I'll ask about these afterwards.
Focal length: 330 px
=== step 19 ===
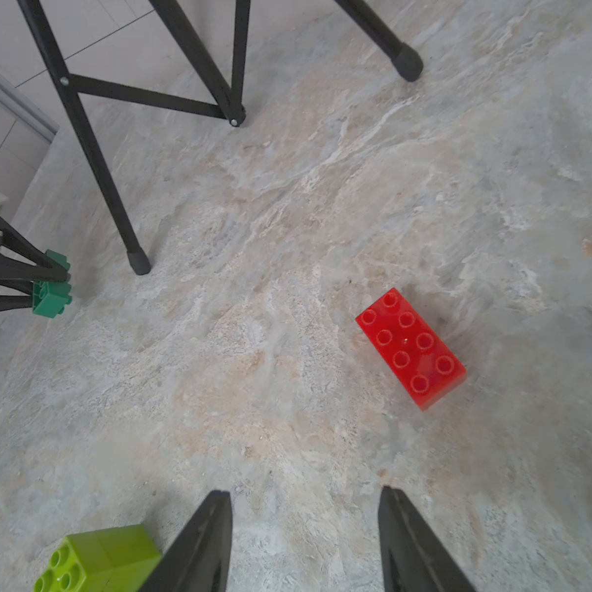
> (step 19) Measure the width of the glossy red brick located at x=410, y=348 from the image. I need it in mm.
roughly 31mm
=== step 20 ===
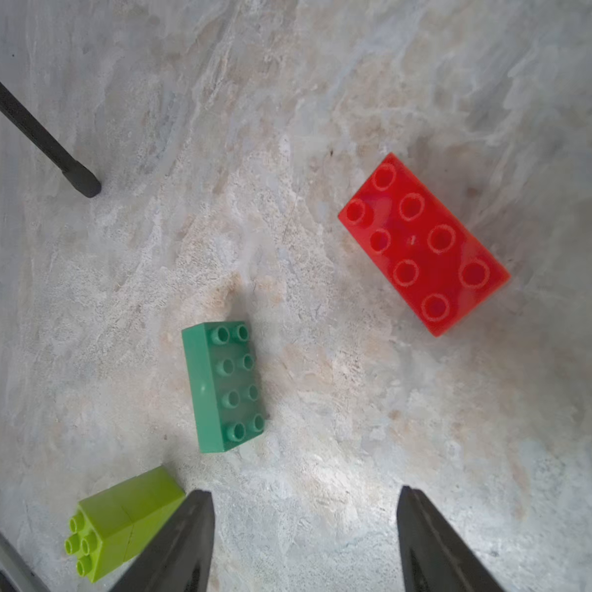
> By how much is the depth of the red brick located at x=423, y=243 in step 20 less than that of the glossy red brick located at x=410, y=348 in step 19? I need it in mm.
65mm
